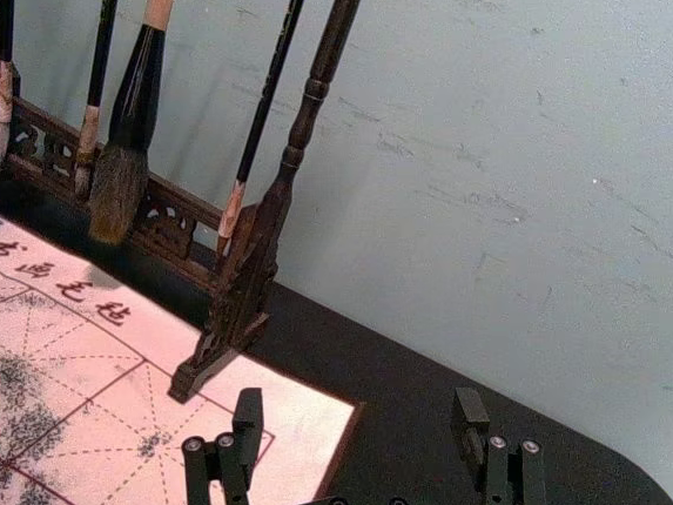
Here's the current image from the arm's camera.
**Question:** Camera-to-pixel (234, 364) range? Roughly is fine. Write numbers in words.
**Answer:** Thirty-three centimetres

**Question:** Pick the farther one: pixel (67, 247) or pixel (569, 1).
**Answer:** Pixel (67, 247)

**Question:** Is the distance from the camera to pixel (260, 246) smaller than the distance from the camera to pixel (452, 260)? Write 1 for yes and 0 for no.
**Answer:** 1

